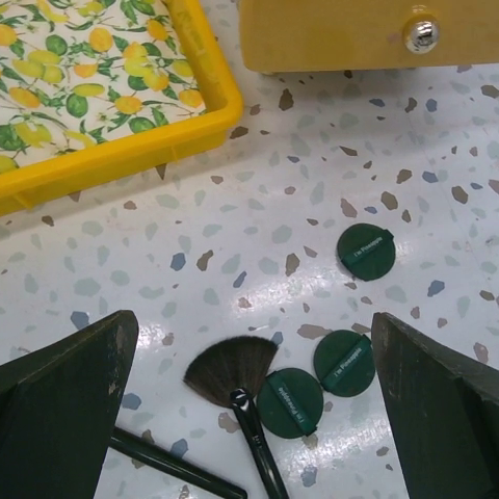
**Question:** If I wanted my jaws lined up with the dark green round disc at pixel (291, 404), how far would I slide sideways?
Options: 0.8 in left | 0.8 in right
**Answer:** 0.8 in right

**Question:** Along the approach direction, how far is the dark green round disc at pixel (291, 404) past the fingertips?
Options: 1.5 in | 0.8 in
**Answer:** 1.5 in

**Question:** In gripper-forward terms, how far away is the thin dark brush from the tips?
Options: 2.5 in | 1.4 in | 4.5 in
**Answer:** 2.5 in

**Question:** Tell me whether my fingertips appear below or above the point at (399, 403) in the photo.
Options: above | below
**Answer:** above

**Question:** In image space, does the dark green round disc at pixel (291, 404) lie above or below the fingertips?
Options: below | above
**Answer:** below

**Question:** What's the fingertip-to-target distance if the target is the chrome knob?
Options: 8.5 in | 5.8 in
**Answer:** 8.5 in

